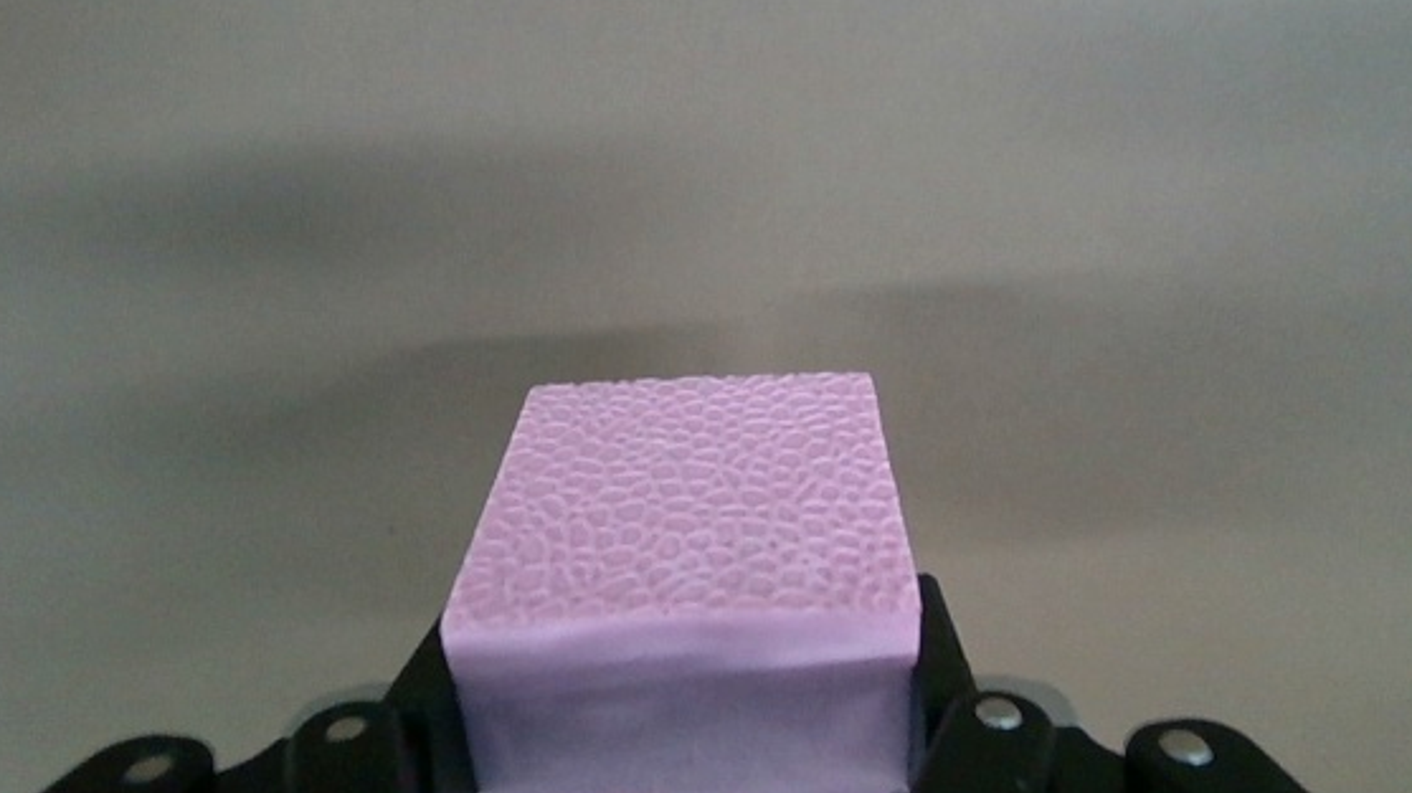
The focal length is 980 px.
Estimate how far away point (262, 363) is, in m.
0.267
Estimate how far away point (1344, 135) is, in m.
0.247
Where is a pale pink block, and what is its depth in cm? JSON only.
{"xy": [683, 621], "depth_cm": 11.5}
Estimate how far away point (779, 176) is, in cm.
25.1
